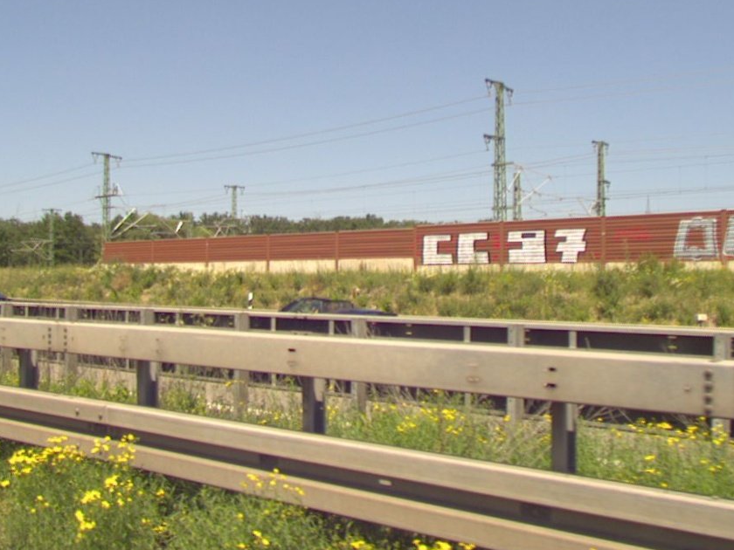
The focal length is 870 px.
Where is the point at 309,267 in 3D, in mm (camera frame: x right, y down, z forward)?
(-3249, -391, 49006)

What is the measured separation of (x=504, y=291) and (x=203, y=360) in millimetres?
22831

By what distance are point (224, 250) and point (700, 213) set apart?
2751 centimetres

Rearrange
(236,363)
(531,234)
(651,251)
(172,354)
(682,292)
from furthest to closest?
(531,234) → (651,251) → (682,292) → (172,354) → (236,363)

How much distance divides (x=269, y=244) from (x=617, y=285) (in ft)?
70.6

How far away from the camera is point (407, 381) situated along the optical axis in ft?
46.9

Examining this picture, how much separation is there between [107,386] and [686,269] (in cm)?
2998

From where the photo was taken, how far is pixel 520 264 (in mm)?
41584

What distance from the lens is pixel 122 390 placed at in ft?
38.6

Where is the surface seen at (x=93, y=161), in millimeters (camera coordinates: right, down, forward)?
(-24519, -9895, 76357)

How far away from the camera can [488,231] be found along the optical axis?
1677 inches

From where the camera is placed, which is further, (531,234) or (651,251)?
(531,234)

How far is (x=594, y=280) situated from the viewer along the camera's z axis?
1482 inches

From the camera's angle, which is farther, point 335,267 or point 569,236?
point 335,267

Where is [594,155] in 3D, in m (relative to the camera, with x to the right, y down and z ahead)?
(18.77, -9.63, 73.68)

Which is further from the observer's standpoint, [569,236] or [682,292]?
[569,236]

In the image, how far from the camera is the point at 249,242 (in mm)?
51672

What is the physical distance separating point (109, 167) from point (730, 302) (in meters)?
58.8

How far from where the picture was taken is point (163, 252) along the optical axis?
183 ft

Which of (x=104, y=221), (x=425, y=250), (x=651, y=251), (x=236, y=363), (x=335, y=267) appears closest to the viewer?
(x=236, y=363)

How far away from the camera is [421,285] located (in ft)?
136

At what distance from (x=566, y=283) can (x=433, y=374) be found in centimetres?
2366

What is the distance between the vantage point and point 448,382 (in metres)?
14.1
